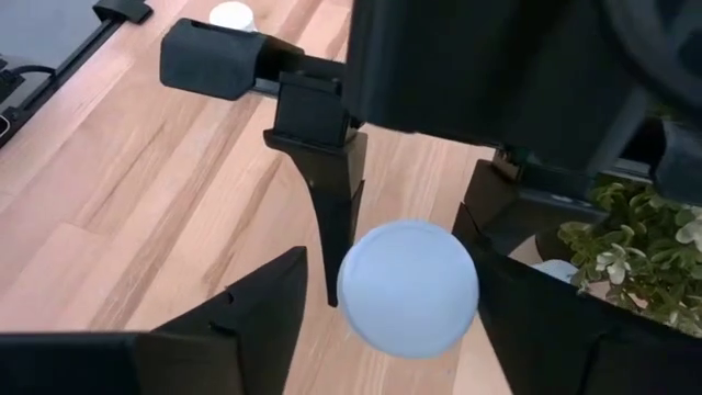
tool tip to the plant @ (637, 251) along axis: 1.7 inches
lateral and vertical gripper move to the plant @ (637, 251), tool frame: 4.5 inches to the right, 0.8 inches down
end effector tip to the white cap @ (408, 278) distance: 0.6 inches
